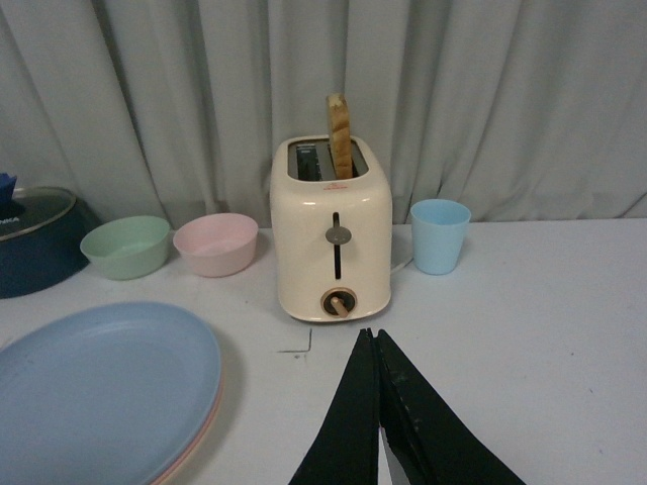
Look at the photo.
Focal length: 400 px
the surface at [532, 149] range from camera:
59.6 cm.
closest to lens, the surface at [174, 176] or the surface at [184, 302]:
The surface at [184, 302].
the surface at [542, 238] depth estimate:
63.2 cm.
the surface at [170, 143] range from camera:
58.6 cm.
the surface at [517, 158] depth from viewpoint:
60.4 cm.
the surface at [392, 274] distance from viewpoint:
55.7 cm.
